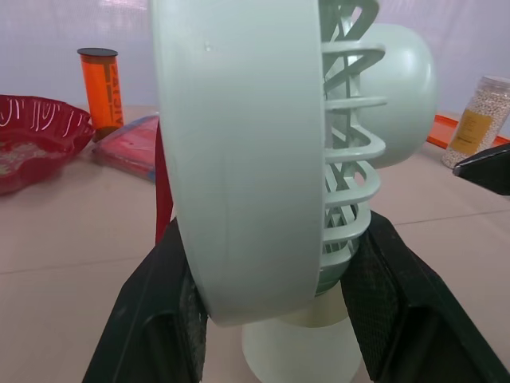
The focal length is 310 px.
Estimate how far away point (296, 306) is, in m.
0.069
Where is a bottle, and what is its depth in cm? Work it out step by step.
Position in the image: (102, 88)
Endpoints: (86, 95), (119, 88)
Apparent size = √((119 - 86)² + (95 - 88)²) = 34 px
Real size ≈ 4.3 cm
Depth = focal length · real size / apparent size = 310 · 4.3 / 34 = 39.2 cm
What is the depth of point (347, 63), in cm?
6.7
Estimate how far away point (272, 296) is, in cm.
6.5
